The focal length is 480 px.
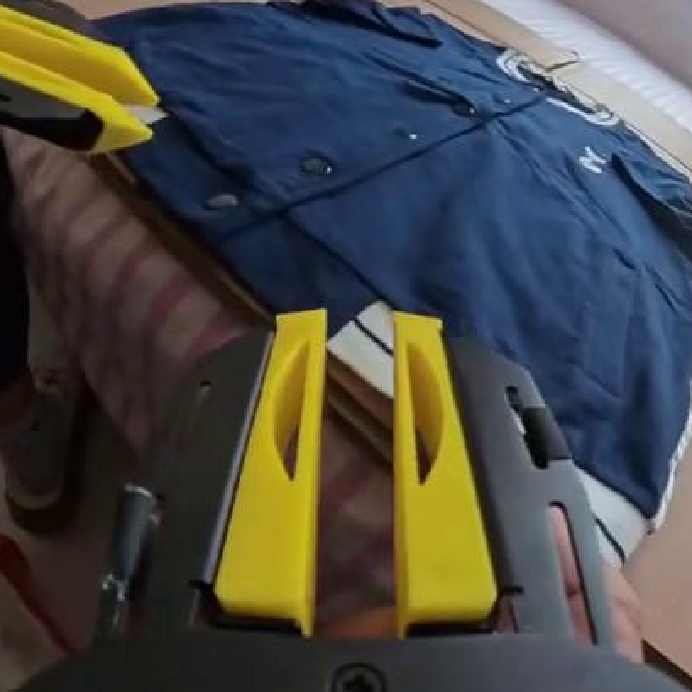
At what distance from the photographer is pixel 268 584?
0.206 ft

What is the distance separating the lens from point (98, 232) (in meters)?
0.32

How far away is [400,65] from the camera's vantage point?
0.50 metres

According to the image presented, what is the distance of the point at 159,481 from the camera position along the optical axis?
0.248 feet

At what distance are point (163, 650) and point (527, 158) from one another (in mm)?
494

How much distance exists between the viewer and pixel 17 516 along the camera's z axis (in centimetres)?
66.9

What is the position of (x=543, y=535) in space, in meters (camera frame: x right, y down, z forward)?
(0.031, 0.030, 0.068)

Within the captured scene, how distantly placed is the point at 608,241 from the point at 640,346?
12.6cm

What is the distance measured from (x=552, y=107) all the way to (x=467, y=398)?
652 millimetres

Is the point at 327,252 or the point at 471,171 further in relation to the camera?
the point at 471,171

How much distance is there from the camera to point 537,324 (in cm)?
29.7

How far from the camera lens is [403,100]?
17.24 inches

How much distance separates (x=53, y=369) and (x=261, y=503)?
873 millimetres

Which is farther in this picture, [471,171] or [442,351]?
[471,171]

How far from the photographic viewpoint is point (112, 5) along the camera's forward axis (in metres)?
0.45

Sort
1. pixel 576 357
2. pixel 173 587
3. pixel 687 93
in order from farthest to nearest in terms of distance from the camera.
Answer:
pixel 687 93
pixel 576 357
pixel 173 587

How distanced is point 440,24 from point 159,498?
85.7 cm

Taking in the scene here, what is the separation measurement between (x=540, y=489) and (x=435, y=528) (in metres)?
0.02

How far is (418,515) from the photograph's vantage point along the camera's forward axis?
72 millimetres

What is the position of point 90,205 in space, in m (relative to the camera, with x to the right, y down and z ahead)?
(-0.198, -0.106, 0.326)

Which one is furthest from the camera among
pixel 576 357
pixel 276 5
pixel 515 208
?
pixel 276 5

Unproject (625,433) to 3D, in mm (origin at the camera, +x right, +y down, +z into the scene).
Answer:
(169, 55, 256)

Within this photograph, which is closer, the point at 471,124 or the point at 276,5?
the point at 471,124
